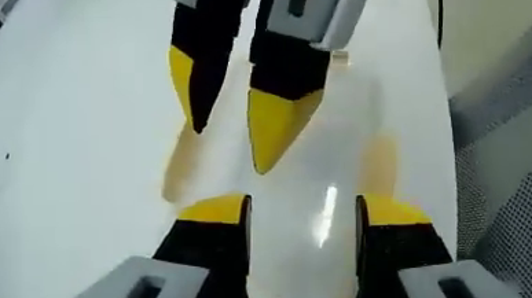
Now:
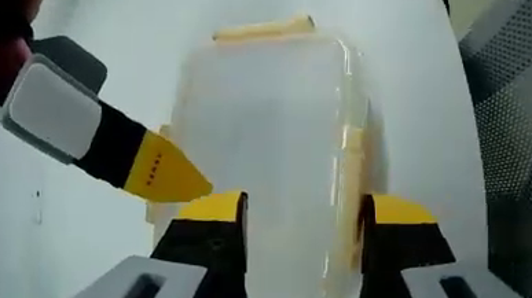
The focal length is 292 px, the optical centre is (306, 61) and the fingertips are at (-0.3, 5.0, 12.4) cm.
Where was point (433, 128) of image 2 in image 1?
[420, 162]
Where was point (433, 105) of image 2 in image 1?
[423, 143]
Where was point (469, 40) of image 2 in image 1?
[457, 98]
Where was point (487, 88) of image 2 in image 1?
[467, 138]
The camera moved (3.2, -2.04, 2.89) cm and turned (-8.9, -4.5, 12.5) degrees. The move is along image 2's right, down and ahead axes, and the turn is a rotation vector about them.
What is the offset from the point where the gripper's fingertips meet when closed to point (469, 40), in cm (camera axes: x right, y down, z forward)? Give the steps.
Match in image 1: (457, 98)
Lens distortion: too large to triangulate
Depth by eye ≈ 19.1 cm
Right of the camera ≈ 12.0 cm
Down from the camera ≈ -1.6 cm
Offset = (right, down, depth) - fingertips = (12.0, -1.6, 19.1) - (-0.3, 5.0, 12.4) = (12.3, -6.6, 6.7) cm
If I closed now, would that point be between the fingertips? no
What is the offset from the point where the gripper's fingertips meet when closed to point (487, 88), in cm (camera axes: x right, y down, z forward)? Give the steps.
Match in image 1: (467, 138)
Lens distortion: too large to triangulate
Depth by eye ≈ 18.9 cm
Right of the camera ≈ 13.6 cm
Down from the camera ≈ 2.0 cm
Offset = (right, down, depth) - fingertips = (13.6, 2.0, 18.9) - (-0.3, 5.0, 12.4) = (13.9, -3.0, 6.5) cm
If I closed now, would that point be between the fingertips? no
